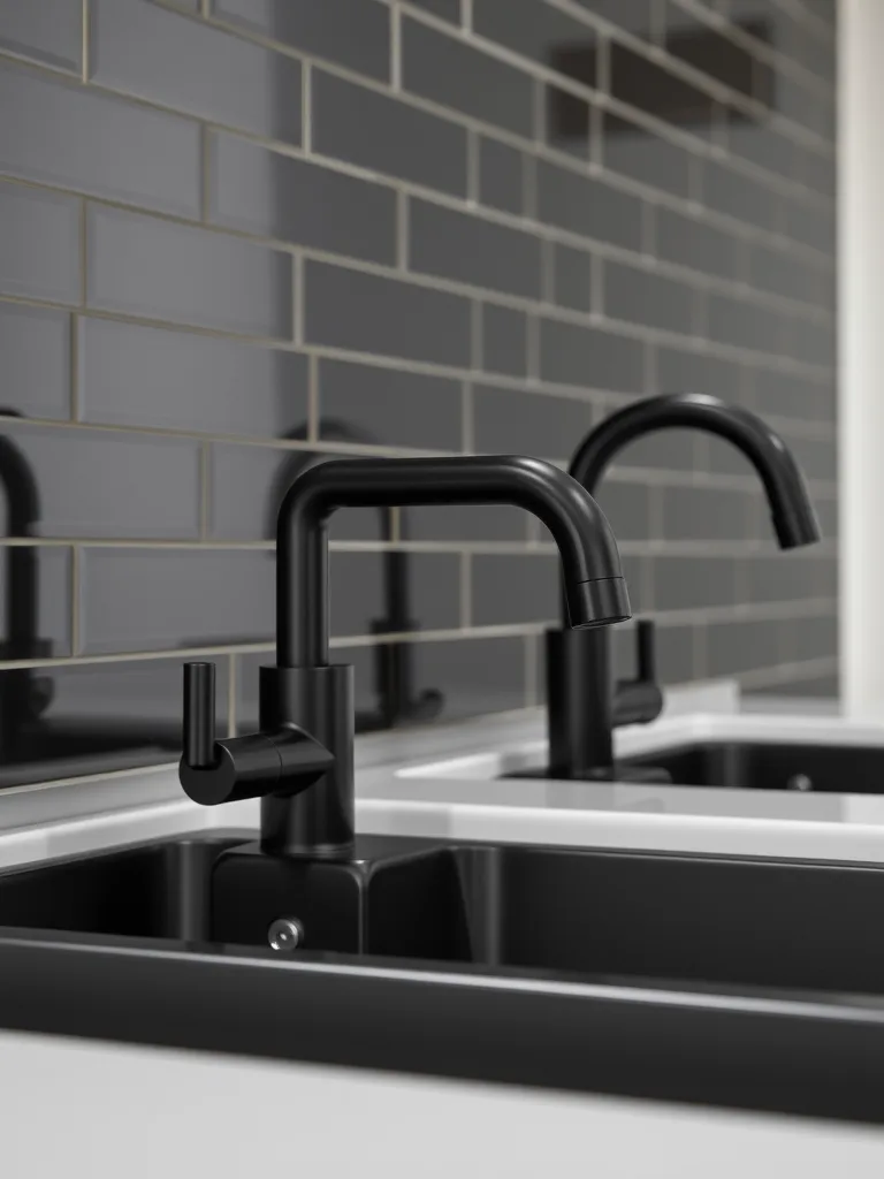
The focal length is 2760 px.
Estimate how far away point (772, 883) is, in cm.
143.8
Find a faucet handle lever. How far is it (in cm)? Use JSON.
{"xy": [199, 716], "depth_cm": 137.4}
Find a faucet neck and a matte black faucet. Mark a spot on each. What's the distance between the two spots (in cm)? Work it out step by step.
Faucet neck: at (435, 487), depth ≈ 140.4 cm
Matte black faucet: at (325, 690), depth ≈ 144.2 cm
Difference in the image plane ≈ 11.9 cm
Depth difference = 144.2 - 140.4 = 3.8 cm
Distance = sqrt(difference in the image plane^2 + depth difference^2) = sqrt(11.9^2 + 3.8^2) = 12.5 cm
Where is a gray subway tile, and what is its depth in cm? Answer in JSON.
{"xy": [188, 382], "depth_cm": 165.3}
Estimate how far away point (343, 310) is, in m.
1.829
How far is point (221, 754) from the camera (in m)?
1.383
